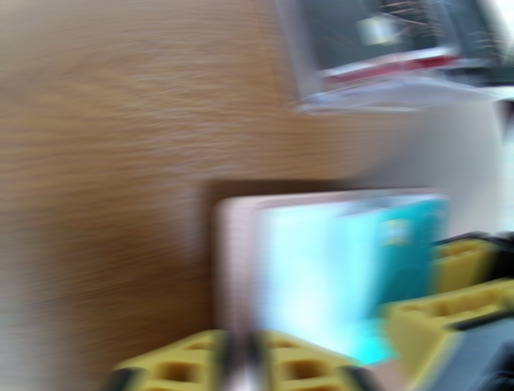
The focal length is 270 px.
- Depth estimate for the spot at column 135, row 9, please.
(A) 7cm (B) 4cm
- A
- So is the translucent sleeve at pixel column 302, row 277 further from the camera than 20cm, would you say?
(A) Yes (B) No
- B
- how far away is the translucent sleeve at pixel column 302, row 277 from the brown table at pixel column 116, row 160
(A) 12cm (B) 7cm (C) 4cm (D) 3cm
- B
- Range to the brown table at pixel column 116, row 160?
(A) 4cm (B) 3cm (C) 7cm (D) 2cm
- C
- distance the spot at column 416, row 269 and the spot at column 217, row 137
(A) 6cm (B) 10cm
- B
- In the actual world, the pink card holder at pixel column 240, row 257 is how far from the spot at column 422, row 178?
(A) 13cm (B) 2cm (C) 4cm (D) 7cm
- A
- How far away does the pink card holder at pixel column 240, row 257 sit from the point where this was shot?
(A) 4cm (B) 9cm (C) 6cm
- B
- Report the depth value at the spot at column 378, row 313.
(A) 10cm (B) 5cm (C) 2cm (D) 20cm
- A
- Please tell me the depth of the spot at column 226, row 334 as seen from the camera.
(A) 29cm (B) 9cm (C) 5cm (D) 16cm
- B
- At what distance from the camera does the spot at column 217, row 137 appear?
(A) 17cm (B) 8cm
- B
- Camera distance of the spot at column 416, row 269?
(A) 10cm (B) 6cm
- A
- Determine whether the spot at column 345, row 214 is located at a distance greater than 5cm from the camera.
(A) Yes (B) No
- A
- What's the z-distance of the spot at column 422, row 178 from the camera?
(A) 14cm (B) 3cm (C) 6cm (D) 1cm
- A
